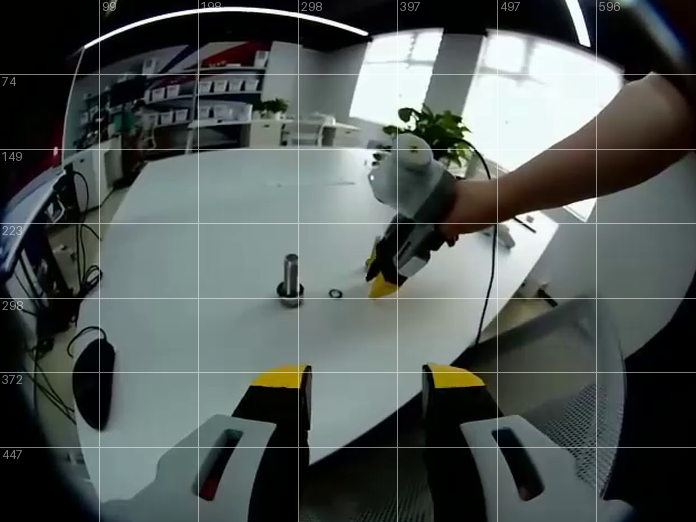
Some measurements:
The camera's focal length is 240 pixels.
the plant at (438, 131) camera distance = 87.3 cm
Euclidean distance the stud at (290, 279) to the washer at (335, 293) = 7.8 cm
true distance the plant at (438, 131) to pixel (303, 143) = 256.3 cm
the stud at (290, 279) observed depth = 27.2 cm
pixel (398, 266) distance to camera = 26.8 cm
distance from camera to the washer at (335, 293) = 32.8 cm
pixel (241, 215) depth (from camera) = 45.3 cm
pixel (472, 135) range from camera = 221.1 cm
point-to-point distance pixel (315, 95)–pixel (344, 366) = 584.5 cm
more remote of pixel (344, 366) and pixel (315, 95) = pixel (315, 95)
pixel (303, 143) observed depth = 296.9 cm
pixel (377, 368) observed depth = 24.2 cm
